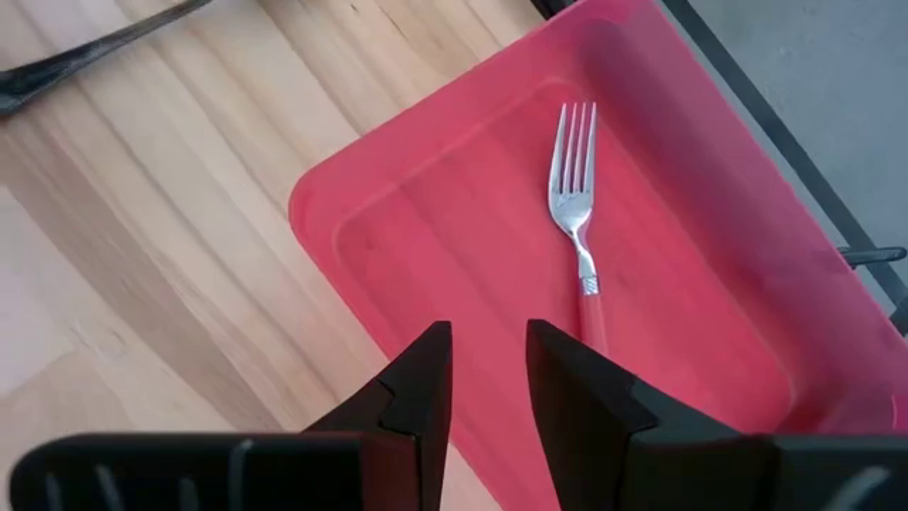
The gripper tips — how far from the red tray at pixel [424, 199], in centimeters? No need to be exact. Digits only.
=> 14
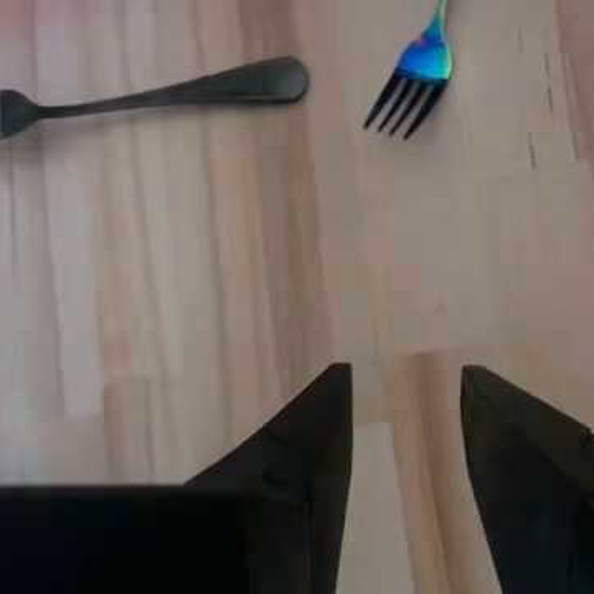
The gripper tips — how far from the blue fork at pixel [414, 75], in centimeters? No need to be exact. Digits only.
=> 16
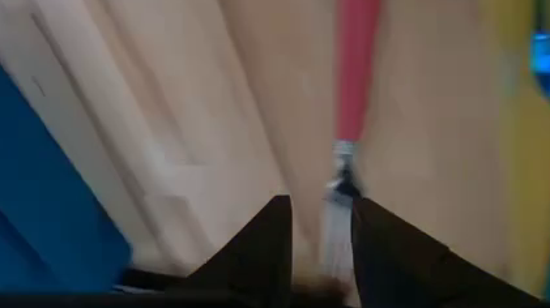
The gripper tips — how far from the red-handled fork at pixel [355, 39], in centimeters? No need to be exact. Digits only.
=> 11
